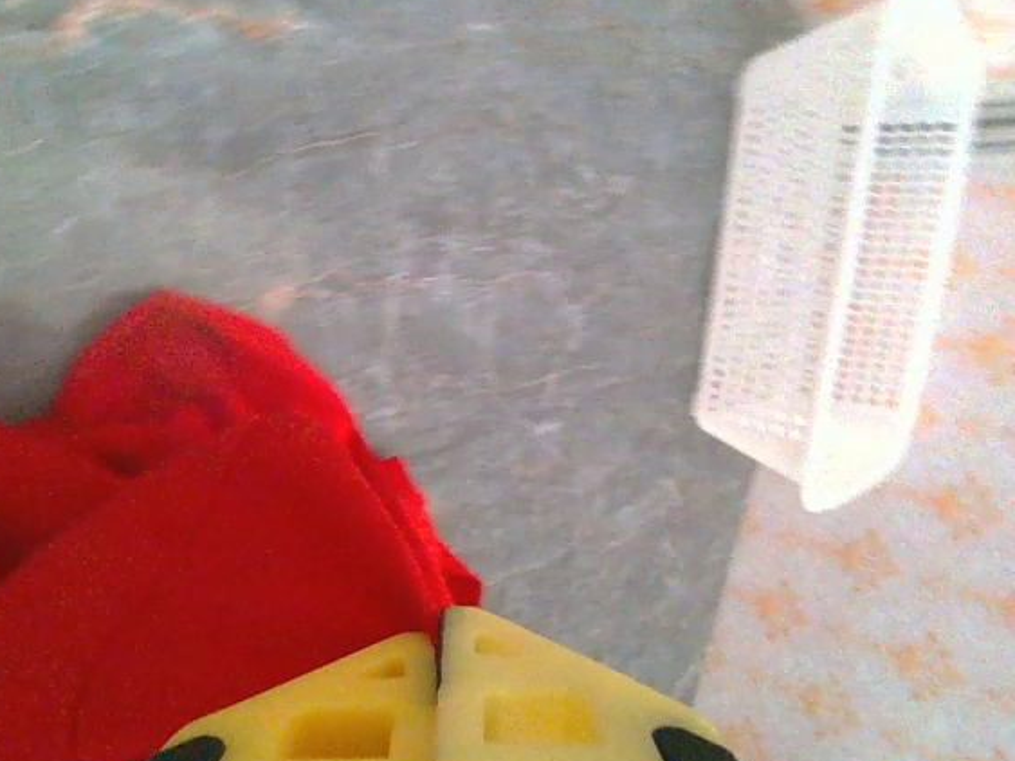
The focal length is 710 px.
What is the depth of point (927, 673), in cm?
61.3
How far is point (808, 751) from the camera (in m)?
0.662
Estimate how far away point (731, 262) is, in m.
0.518
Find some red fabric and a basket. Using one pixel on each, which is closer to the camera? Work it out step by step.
Red fabric: at (195, 424), depth ≈ 25.0 cm
Basket: at (857, 112), depth ≈ 42.6 cm
Compare the depths: 25.0 < 42.6
Answer: red fabric
